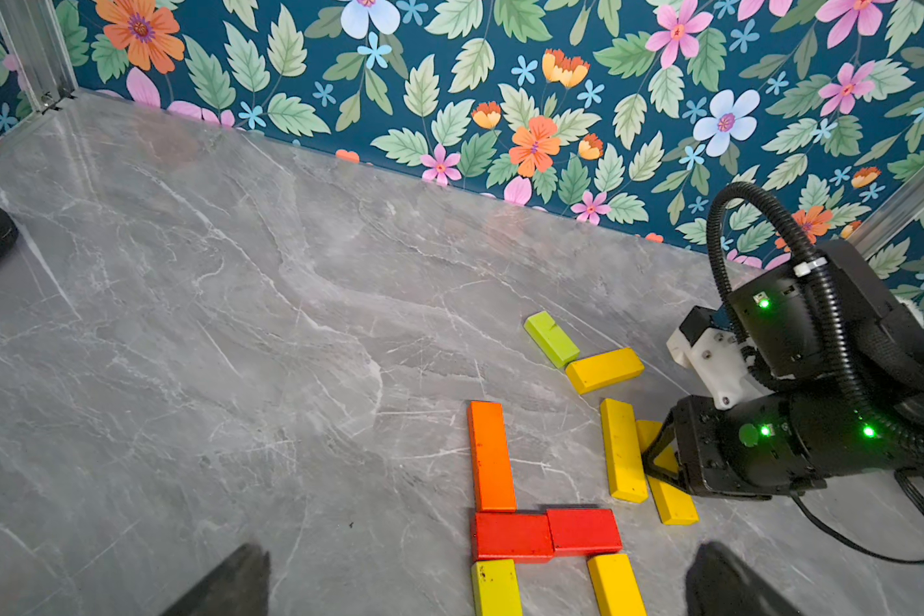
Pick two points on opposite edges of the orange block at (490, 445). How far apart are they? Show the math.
Real span ~ 8.6 cm
Edge pixels: (487, 402), (496, 511)
Span in pixels = sqrt((496 - 487)**2 + (511 - 402)**2) = 109 px
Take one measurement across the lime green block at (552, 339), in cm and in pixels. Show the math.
Real span ~ 6.3 cm
Edge pixels: (532, 315), (571, 362)
Span in pixels = sqrt((571 - 532)**2 + (362 - 315)**2) = 61 px
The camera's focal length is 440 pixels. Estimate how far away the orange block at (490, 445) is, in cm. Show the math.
Depth = focal length * real span / span in pixels = 440 * 8.6 / 109 = 34.7 cm
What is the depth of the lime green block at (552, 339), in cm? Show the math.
Depth = focal length * real span / span in pixels = 440 * 6.3 / 61 = 45.4 cm
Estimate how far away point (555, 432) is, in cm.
41.0
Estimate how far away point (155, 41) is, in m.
0.512
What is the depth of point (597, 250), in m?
0.637
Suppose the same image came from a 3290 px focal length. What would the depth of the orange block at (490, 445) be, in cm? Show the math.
Depth = focal length * real span / span in pixels = 3290 * 8.6 / 109 = 259.6 cm
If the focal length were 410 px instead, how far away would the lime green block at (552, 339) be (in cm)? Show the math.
Depth = focal length * real span / span in pixels = 410 * 6.3 / 61 = 42.3 cm
